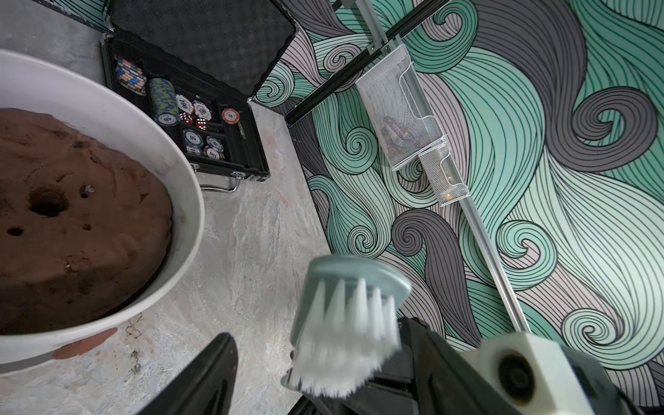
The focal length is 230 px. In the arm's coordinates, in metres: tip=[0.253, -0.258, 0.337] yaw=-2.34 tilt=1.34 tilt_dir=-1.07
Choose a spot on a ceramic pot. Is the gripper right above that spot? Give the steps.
Ceramic pot: at (187, 216)
Going straight down, the gripper lands at: (83, 397)
Gap right in the picture ~ -0.024 m, ignoring height (the point only appears right of the landing spot because of the viewpoint)
Gap up in the picture ~ 0.143 m
Picture right, in the arm's axes = (cos(yaw), sin(yaw)) = (cos(-2.34), sin(-2.34)) = (-0.696, -0.718)
Picture up, in the arm's axes = (-sin(yaw), cos(yaw)) = (0.718, -0.696)
Move = gap right * picture right + gap up * picture up = -0.024 * (-0.696, -0.718) + 0.143 * (0.718, -0.696) = (0.119, -0.082) m
Target = tip + move = (0.253, -0.258) + (0.119, -0.082) = (0.372, -0.340) m
Length of the move = sqrt(0.119**2 + (-0.082)**2) = 0.145 m
Lined up (within 0.02 m)? 0.145 >= 0.02, so no
